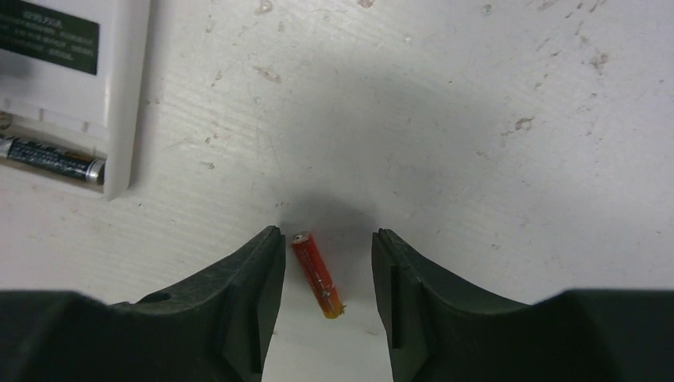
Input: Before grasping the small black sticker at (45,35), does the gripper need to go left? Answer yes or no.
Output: yes
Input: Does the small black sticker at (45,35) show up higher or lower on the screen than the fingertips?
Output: higher
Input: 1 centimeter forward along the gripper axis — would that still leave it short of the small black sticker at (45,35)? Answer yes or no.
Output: yes
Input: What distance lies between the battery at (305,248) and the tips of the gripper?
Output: 1.2 centimeters
